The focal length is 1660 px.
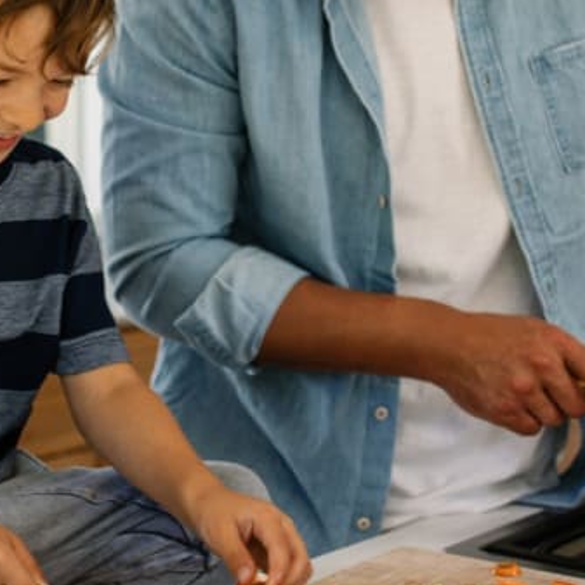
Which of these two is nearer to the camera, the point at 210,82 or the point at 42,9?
the point at 42,9

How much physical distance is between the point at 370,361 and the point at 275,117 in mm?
273

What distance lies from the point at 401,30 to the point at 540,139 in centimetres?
18

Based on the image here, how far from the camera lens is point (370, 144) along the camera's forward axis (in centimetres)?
167

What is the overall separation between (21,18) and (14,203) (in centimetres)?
20

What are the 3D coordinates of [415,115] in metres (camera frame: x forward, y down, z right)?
(1.70, -0.18, 0.13)

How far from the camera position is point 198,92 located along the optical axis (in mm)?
1651

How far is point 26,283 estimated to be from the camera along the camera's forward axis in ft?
4.75

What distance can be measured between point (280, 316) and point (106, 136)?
0.91 feet

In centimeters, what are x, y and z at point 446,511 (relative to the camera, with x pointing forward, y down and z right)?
(167, 22, 15)

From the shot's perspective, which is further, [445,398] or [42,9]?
[445,398]

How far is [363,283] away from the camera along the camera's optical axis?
5.55ft

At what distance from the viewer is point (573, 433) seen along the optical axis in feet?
5.75

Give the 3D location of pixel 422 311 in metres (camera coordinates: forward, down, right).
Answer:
(1.54, 0.02, 0.12)

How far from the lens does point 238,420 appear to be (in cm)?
180

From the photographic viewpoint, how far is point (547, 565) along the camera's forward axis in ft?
4.63

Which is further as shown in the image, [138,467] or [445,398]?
[445,398]

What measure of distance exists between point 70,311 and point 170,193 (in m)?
0.20

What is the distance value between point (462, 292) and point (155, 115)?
1.23ft

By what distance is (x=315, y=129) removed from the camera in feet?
5.45

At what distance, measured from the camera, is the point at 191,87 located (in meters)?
1.65
